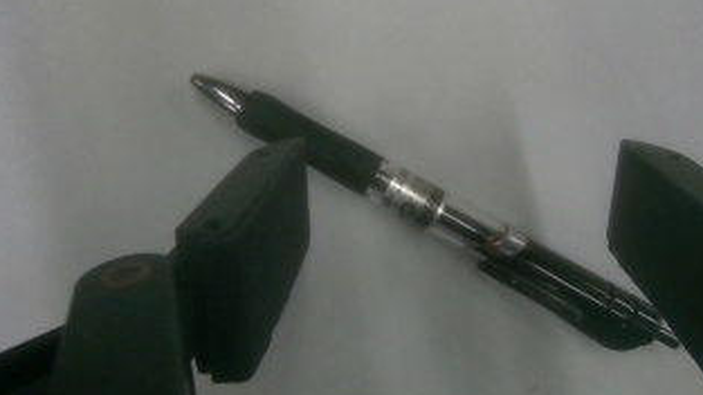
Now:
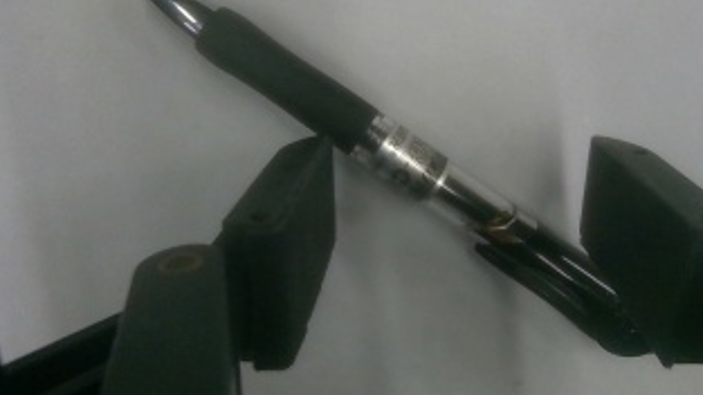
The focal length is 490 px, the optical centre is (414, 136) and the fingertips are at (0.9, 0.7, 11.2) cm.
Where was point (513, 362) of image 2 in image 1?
[511, 363]
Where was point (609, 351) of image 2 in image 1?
[610, 349]
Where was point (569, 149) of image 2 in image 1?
[548, 173]
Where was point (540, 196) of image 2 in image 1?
[527, 215]
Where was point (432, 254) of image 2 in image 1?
[440, 276]
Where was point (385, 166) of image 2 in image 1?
[393, 202]
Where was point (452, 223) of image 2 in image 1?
[454, 245]
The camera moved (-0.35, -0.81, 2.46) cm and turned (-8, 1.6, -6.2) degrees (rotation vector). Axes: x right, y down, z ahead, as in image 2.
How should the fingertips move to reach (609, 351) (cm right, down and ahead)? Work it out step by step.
Match in image 1: (610, 349)
Lens distortion: small
Corrected for the turn = (610, 349) rotated by (8, -1.6, 6.2) degrees = (566, 288)
Parallax in y = 288 − 351 = -63 px
Pixels from centre = 288 − 136 = 152 px
Depth = (focal length × move down − pixels from centre × move ahead) ÷ parallax = (490 × (-0.81) − 152 × 2.46) ÷ (-63) = (-396.9 − 373.92) ÷ (-63) = -770.82 ÷ (-63) = 12.2 cm
Right of the camera = (x − centre x) × depth ÷ focal length = (609 − 414) × 12.2 ÷ 490 = 4.9 cm
Down from the camera = (y − centre y) × depth ÷ focal length = (351 − 136) × 12.2 ÷ 490 = 5.4 cm
From the fingertips = (right, down, depth) − fingertips = (4.9, 5.4, 12.2) − (0.9, 0.7, 11.2) = (4.0, 4.7, 1.0) cm
Between the fingers? no
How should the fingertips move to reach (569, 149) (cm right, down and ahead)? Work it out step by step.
Match in image 1: (548, 173)
Lens distortion: small
Corrected for the turn = (548, 173) rotated by (8, -1.6, 6.2) degrees = (532, 118)
Parallax in x = 532 − 569 = -37 px
Pixels from centre = 532 − 414 = 118 px
Depth = (focal length × move right − pixels from centre × move ahead) ÷ parallax = (490 × (-0.35) − 118 × 2.46) ÷ (-37) = (-171.5 − 290.28) ÷ (-37) = -461.78 ÷ (-37) = 12.5 cm
Right of the camera = (x − centre x) × depth ÷ focal length = (569 − 414) × 12.5 ÷ 490 = 4.0 cm
Down from the camera = (y − centre y) × depth ÷ focal length = (149 − 136) × 12.5 ÷ 490 = 0.3 cm
From the fingertips = (right, down, depth) − fingertips = (4.0, 0.3, 12.5) − (0.9, 0.7, 11.2) = (3.1, -0.4, 1.3) cm
Between the fingers? maybe
